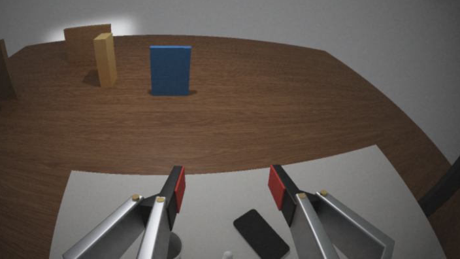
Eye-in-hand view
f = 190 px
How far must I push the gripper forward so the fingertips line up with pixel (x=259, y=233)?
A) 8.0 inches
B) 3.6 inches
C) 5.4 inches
A
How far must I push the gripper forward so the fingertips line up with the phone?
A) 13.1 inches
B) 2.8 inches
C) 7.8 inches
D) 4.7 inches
C
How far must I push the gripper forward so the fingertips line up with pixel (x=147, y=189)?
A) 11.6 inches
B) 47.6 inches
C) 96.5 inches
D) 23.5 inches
A
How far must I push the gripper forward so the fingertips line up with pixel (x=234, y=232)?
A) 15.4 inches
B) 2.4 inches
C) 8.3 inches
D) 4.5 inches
C
